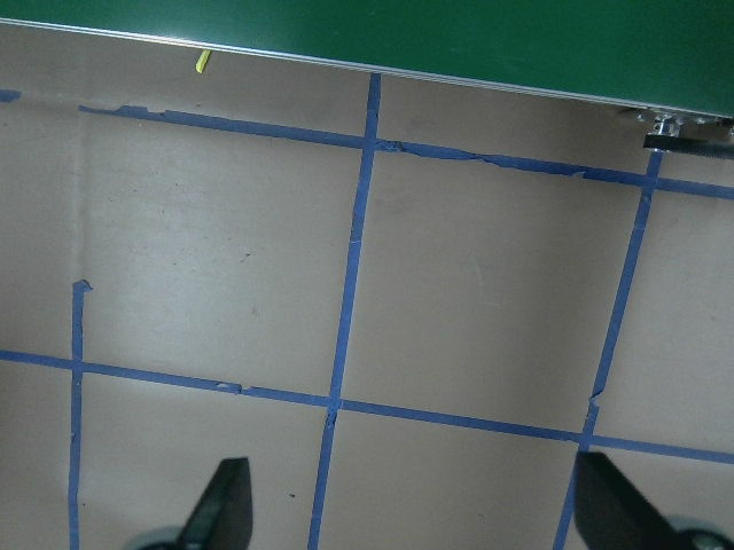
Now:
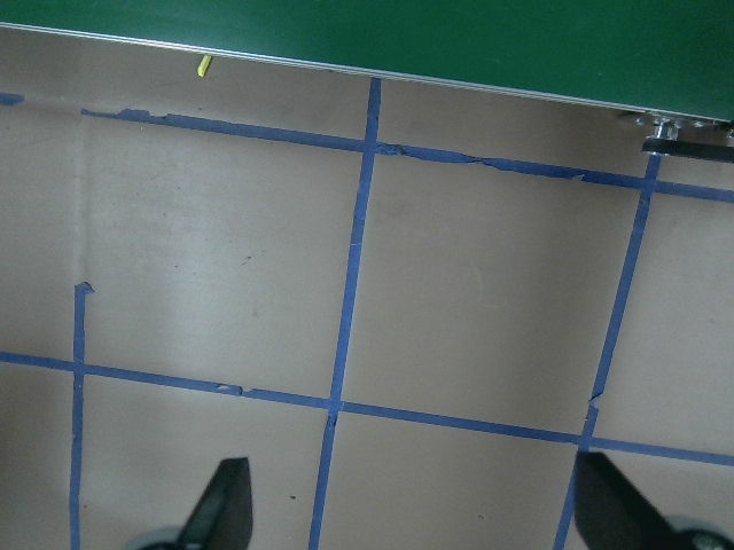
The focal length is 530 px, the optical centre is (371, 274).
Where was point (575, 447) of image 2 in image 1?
[575, 445]
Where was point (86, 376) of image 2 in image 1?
[84, 374]
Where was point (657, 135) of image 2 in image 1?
[659, 132]
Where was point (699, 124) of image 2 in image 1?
[701, 120]
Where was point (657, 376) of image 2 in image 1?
[658, 374]
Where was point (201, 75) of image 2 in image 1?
[199, 70]
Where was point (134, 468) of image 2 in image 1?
[133, 466]
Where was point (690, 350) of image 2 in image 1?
[692, 347]
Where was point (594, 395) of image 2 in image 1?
[595, 393]
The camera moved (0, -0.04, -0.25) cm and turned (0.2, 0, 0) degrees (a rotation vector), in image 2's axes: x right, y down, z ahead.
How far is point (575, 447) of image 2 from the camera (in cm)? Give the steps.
Match in image 1: (575, 445)
Lens distortion: small
With the camera's turn undone = (575, 445) rotated by (-0.2, 0, 0) degrees = (575, 447)
Disparity in x = 575 - 575 = 0 px, too small to triangulate
Depth by eye ≈ 50.0 cm
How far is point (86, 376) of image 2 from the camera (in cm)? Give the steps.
Match in image 1: (84, 374)
Lens distortion: small
With the camera's turn undone = (84, 374) rotated by (-0.2, 0, 0) degrees = (84, 376)
Disparity in x = 84 - 86 = -2 px, too small to triangulate
Depth by eye ≈ 50.5 cm
